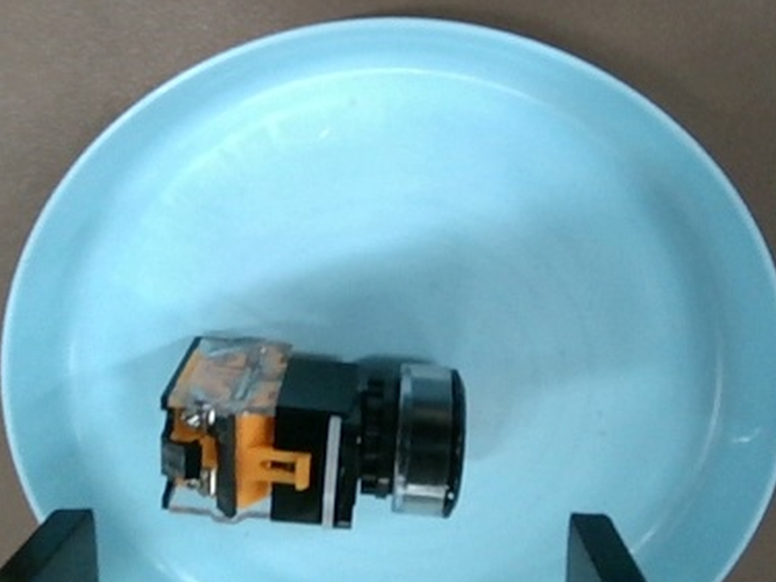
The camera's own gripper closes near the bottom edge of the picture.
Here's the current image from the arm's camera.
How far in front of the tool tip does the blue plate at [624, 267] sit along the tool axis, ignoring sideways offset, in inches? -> It's 1.1 in.
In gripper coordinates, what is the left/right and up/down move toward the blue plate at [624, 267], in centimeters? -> Aligning the claw with the blue plate at [624, 267] in the gripper frame takes 6.7 cm to the right and 5.7 cm up.
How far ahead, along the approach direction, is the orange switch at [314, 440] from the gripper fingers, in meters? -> Around 0.008 m forward.
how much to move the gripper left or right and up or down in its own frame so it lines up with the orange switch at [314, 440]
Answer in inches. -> The gripper should go 0.2 in to the left and 0.9 in up.
